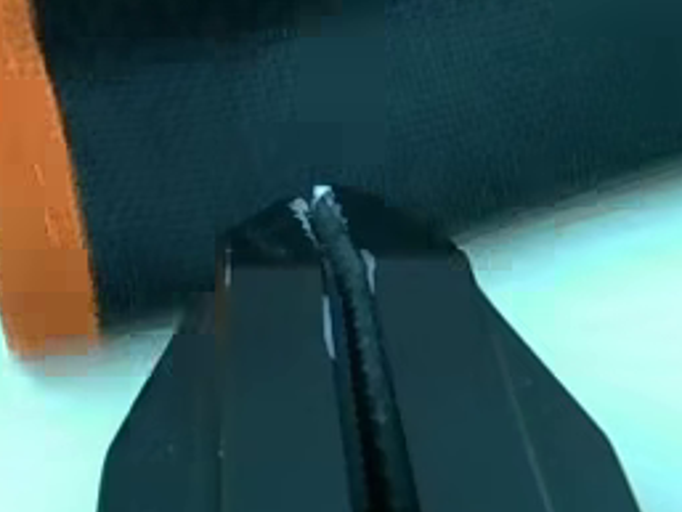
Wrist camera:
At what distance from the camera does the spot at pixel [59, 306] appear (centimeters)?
It's about 9.9 cm away.
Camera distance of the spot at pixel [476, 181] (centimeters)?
I'd estimate 10.6 cm.
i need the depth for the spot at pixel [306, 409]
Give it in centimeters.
Close to 6.6 cm.
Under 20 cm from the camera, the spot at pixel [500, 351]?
Yes.
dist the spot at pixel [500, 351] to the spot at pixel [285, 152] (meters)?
roughly 0.038 m
